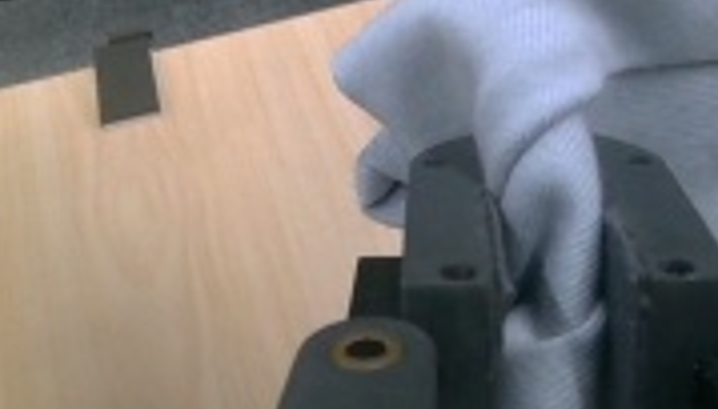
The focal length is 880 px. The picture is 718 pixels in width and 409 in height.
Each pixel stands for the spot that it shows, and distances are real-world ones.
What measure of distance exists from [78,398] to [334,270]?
75mm

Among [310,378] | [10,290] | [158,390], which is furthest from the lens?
[10,290]

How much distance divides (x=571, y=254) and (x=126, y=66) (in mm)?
279

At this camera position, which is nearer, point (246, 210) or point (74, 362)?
point (74, 362)

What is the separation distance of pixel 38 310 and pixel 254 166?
77 mm

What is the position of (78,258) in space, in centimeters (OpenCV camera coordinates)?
(-8.3, 1.6, 27.2)

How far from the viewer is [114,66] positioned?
336mm

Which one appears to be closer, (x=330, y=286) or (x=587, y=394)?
(x=587, y=394)

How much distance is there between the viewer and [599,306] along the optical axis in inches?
3.31

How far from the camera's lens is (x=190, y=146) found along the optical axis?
302 millimetres

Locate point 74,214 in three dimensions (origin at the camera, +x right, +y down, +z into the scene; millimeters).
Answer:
(-88, 3, 285)

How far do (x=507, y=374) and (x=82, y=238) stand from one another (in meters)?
0.219

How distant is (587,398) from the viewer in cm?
8.2

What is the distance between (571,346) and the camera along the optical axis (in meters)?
0.081

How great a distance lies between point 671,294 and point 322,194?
0.689 feet

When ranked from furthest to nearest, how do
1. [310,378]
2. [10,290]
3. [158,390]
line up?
1. [10,290]
2. [158,390]
3. [310,378]

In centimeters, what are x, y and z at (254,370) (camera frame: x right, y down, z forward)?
(-2.6, 4.4, 23.7)

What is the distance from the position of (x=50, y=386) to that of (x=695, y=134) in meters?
0.194

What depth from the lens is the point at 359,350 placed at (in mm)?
72

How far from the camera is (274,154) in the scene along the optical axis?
294 millimetres

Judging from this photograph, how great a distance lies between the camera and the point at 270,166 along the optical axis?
0.290m

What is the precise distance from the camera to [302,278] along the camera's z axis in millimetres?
256

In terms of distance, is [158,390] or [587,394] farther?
[158,390]
